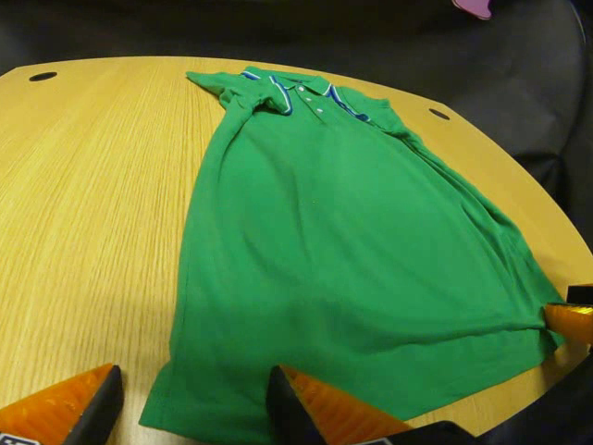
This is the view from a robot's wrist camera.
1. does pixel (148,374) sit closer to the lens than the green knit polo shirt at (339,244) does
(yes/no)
Yes.
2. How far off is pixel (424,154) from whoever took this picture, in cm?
37.7 cm from the camera.
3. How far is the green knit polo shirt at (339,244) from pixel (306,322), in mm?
roughly 74 mm
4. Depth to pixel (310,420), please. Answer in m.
I'd say 0.088 m.
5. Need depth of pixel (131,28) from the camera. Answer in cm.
The depth is 42.7 cm.
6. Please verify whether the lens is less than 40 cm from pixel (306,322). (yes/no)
Yes.
